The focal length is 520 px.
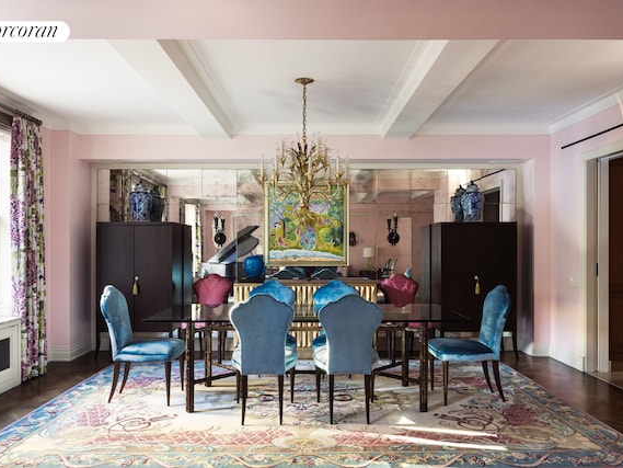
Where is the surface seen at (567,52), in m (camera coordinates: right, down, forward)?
(1.85, -1.32, 3.81)

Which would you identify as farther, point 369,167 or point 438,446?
point 369,167

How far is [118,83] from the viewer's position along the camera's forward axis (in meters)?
4.51

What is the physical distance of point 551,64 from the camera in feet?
13.4

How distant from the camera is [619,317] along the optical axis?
20.3 ft

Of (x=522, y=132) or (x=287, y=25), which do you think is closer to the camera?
(x=287, y=25)

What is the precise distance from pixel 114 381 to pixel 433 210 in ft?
13.6

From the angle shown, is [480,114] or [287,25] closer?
[287,25]

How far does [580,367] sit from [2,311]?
19.3 feet

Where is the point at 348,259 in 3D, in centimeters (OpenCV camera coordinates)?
(47, 32, 657)

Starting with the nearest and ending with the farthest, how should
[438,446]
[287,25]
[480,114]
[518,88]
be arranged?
1. [287,25]
2. [438,446]
3. [518,88]
4. [480,114]

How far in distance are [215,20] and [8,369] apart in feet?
12.6

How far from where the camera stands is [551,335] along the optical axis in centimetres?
622

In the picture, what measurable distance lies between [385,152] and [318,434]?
3653mm

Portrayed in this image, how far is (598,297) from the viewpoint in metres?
5.48

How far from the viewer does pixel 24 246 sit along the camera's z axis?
4.95 m

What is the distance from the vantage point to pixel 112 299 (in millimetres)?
4292

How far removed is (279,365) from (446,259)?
297 cm

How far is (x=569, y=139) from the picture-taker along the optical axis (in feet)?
19.1

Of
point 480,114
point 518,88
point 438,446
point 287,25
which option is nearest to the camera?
point 287,25

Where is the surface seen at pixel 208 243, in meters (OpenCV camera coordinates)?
(-1.29, 0.12, 6.53)

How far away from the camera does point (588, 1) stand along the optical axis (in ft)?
8.27

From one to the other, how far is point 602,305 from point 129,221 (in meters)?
5.28
